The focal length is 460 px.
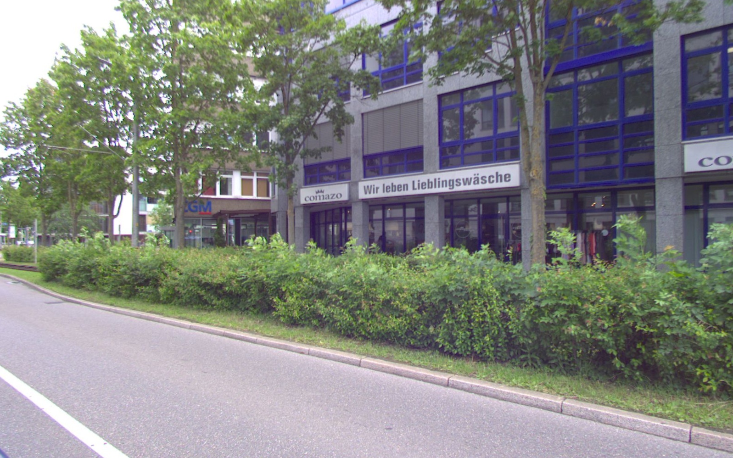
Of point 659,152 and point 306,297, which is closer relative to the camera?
point 306,297

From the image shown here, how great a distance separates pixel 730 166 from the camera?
37.8ft

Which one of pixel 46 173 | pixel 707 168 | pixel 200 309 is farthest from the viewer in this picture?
pixel 46 173

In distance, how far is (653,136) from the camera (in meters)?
13.3

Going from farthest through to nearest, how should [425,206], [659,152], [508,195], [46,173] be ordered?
1. [46,173]
2. [425,206]
3. [508,195]
4. [659,152]

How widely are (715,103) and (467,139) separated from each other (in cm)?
703

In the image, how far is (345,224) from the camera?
23.7m

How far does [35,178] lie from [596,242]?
42.6 m

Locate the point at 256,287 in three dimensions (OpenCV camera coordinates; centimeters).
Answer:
(-199, 102, 824)

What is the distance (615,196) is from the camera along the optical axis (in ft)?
51.4

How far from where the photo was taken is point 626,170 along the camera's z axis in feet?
45.0

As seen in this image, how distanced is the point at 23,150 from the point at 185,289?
1431 inches

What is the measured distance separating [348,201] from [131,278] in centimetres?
1038

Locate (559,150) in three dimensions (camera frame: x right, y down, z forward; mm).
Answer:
(6246, -2479, 14941)

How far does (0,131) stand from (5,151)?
64.9 inches

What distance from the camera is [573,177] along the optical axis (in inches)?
576

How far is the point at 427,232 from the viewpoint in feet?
57.2

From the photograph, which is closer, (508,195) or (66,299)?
(66,299)

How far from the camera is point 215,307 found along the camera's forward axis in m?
9.12

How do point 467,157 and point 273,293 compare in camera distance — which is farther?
point 467,157

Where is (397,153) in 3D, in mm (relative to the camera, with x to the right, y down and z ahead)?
(1230, -2963, 18470)

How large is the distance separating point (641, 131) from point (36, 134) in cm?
3609

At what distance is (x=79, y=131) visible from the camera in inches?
997
